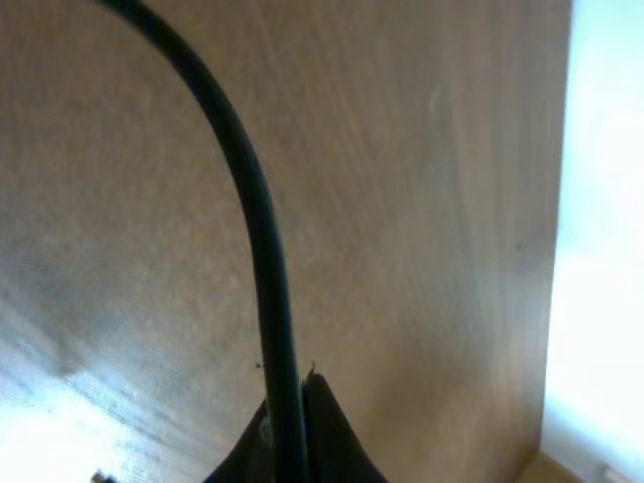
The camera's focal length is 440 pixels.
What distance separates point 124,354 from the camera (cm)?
Approximately 20 cm.
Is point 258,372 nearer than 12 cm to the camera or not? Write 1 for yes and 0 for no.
0
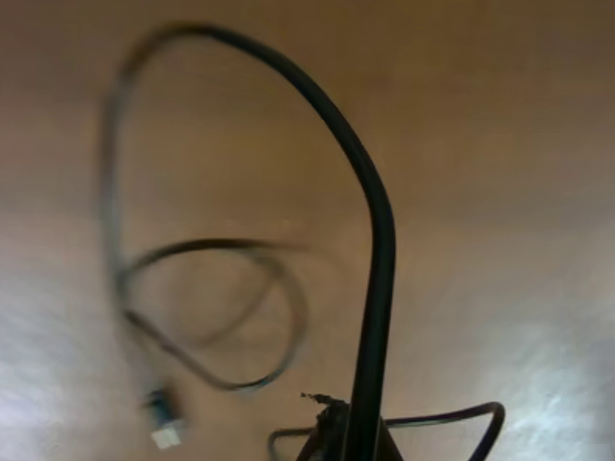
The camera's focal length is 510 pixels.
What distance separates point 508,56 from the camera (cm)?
Approximately 22 cm.
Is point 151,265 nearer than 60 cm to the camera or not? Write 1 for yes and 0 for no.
1
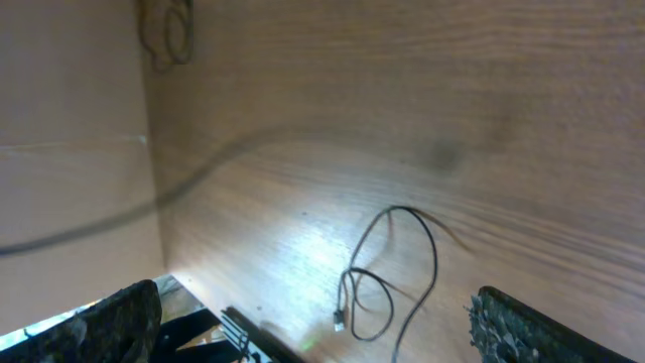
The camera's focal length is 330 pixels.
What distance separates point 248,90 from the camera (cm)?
Approximately 51 cm.
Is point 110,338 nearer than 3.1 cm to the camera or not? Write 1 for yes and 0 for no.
0
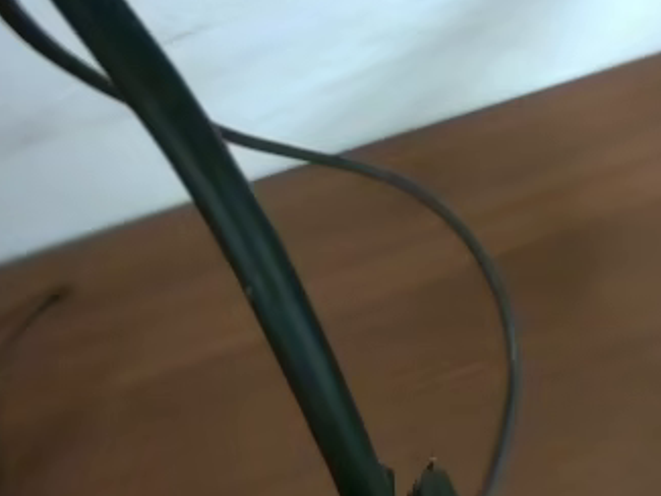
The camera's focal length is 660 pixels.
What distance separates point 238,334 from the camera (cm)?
Approximately 54 cm.
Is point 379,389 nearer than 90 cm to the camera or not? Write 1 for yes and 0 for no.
1
